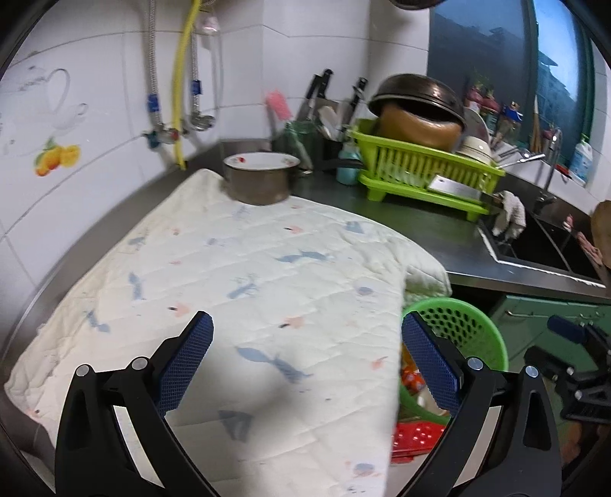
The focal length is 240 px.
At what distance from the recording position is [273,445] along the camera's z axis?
7.36 inches

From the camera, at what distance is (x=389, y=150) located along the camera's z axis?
1.646 ft

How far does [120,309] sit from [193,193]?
34.7cm

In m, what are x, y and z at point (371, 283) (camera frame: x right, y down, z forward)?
(0.105, 0.060, 0.374)

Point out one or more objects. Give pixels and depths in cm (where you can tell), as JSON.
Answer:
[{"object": "green dish rack", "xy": [424, 168], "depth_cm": 50.5}, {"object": "sink", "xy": [542, 245]}, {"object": "metal pot", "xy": [259, 180], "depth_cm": 51.0}, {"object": "white quilted cloth", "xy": [244, 275], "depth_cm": 38.2}]

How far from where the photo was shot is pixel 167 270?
0.38 metres

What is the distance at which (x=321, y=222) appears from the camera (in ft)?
1.65

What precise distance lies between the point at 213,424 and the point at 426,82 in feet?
2.40

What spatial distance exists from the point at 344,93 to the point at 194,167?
55.5cm

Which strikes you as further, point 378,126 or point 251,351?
point 378,126

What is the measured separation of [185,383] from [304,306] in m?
0.27

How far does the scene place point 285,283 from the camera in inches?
14.66

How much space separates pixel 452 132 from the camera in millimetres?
432

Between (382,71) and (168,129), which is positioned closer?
(168,129)

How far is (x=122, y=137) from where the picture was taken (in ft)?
1.05

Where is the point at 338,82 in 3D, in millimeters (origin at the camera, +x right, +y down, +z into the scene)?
(105, -567, 667)

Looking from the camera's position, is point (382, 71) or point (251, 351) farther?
point (382, 71)

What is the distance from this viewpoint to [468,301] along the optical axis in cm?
46.9
